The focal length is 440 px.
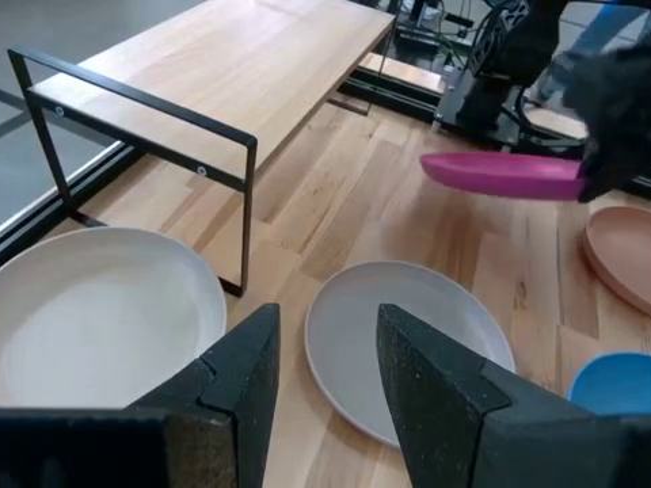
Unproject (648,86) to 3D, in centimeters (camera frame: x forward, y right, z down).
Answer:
(31.5, 22.0, -10.8)

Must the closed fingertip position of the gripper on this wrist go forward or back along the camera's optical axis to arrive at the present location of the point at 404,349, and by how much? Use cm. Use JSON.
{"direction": "back", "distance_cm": 2.4}

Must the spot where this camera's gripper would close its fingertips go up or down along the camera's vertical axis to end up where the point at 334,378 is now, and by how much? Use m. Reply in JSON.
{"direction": "down", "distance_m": 0.094}

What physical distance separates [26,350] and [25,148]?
5.923ft

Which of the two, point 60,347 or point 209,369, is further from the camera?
point 60,347

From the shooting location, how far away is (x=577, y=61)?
0.373 m

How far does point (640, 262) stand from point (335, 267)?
39.0 centimetres

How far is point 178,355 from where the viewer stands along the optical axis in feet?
1.177

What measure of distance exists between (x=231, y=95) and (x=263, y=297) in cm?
18.5

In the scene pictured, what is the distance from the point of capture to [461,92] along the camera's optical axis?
2.287 ft

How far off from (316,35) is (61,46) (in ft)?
8.341

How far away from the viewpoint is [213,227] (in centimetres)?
46.6

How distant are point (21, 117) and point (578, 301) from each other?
7.361 ft

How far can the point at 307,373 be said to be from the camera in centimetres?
37.4

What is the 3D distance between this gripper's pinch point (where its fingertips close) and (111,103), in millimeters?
308

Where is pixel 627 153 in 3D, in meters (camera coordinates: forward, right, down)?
(0.362, 0.237, -0.071)

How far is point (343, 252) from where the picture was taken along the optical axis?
477 mm

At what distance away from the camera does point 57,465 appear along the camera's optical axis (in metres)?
0.034

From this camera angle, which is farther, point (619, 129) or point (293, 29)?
point (293, 29)

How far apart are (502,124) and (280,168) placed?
360mm

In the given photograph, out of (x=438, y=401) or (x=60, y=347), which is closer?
(x=438, y=401)

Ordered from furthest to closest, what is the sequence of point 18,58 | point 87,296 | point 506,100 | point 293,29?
point 506,100
point 293,29
point 87,296
point 18,58

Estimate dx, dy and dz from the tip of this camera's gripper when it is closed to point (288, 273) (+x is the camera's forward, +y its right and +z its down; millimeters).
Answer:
(333, -41, 9)

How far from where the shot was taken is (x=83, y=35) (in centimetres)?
248.6

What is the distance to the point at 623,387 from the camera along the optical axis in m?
0.413

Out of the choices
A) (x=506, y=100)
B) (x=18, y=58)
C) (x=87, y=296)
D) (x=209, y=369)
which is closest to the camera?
(x=209, y=369)

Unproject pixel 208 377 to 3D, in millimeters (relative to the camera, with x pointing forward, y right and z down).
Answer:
(67, -18, 21)
